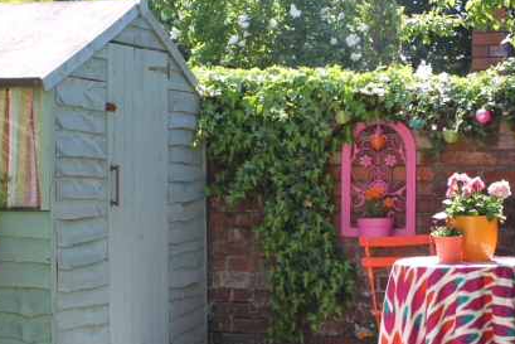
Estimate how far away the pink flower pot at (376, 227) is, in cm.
637.1
